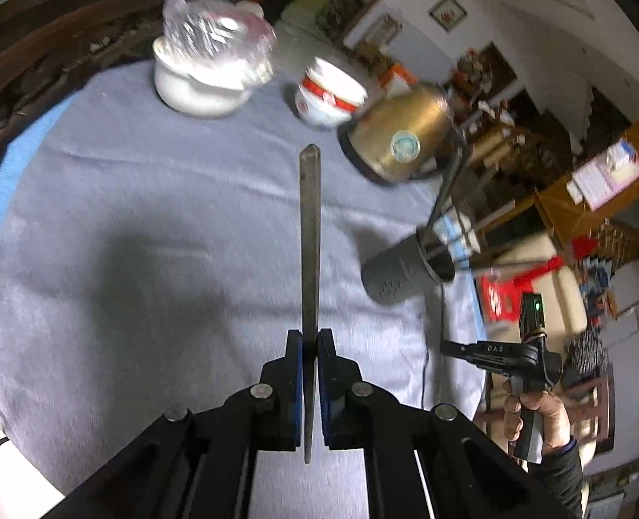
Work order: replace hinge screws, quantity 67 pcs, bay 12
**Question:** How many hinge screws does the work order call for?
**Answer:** 67 pcs

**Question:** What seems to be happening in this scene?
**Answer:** A black gripper is holding a long, thin metal piece over the table, perhaps to move it to or from the dark holder.

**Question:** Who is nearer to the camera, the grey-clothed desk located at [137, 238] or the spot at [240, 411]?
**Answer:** The spot at [240, 411] is in front.

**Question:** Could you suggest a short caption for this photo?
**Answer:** Gripper holding a utensil above a table

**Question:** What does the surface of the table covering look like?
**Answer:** It is a plain grey fabric with soft wrinkles and creases.

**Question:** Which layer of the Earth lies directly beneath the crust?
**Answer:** The mantle

